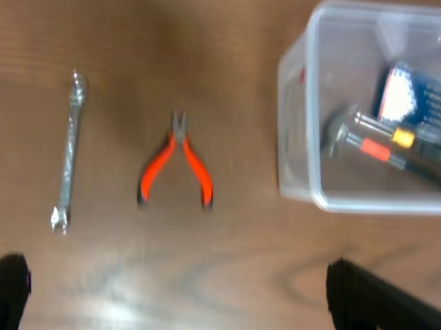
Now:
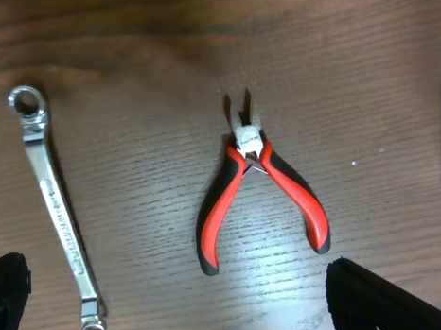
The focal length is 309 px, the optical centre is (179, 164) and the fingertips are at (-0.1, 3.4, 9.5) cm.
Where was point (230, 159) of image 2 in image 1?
[168, 139]
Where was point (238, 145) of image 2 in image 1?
[173, 131]
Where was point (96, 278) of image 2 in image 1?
[71, 195]
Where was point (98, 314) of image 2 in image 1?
[65, 216]
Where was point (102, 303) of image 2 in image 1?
[69, 211]
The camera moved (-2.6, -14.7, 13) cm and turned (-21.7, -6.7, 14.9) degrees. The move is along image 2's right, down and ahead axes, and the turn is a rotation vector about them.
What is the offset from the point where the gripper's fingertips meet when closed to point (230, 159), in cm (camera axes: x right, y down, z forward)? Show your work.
Match in image 1: (168, 139)
Lens distortion: small
With the camera's turn undone = (168, 139) rotated by (21.7, 6.7, -14.9) degrees = (182, 12)
Shift in y = 12 − 159 = -147 px
Pixels from centre = 12 − 164 = -152 px
Depth = (focal length × move down − pixels from centre × move ahead) ÷ shift = (309 × (-14.7) − (-152) × 13) ÷ (-147) = (-4542.3 − (-1976)) ÷ (-147) = -2566.3 ÷ (-147) = 17.5 cm
Right of the camera = (x − centre x) × depth ÷ focal length = (230 − 179) × 17.5 ÷ 309 = 2.9 cm
Down from the camera = (y − centre y) × depth ÷ focal length = (159 − 164) × 17.5 ÷ 309 = -0.3 cm
Offset = (right, down, depth) − fingertips = (2.9, -0.3, 17.5) − (-0.1, 3.4, 9.5) = (3.0, -3.7, 8.0) cm
Would the fingertips close on that exact spot? no
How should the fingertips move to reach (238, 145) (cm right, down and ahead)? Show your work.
Match in image 1: (173, 131)
Lens distortion: small
With the camera's turn undone = (173, 131) rotated by (21.7, 6.7, -14.9) degrees = (185, 0)
Shift in y = 0 − 145 = -145 px
Pixels from centre = 0 − 164 = -164 px
Depth = (focal length × move down − pixels from centre × move ahead) ÷ shift = (309 × (-14.7) − (-164) × 13) ÷ (-145) = (-4542.3 − (-2132)) ÷ (-145) = -2410.3 ÷ (-145) = 16.6 cm
Right of the camera = (x − centre x) × depth ÷ focal length = (238 − 179) × 16.6 ÷ 309 = 3.2 cm
Down from the camera = (y − centre y) × depth ÷ focal length = (145 − 164) × 16.6 ÷ 309 = -1.0 cm
Offset = (right, down, depth) − fingertips = (3.2, -1.0, 16.6) − (-0.1, 3.4, 9.5) = (3.3, -4.4, 7.1) cm
Would the fingertips close on that exact spot? no
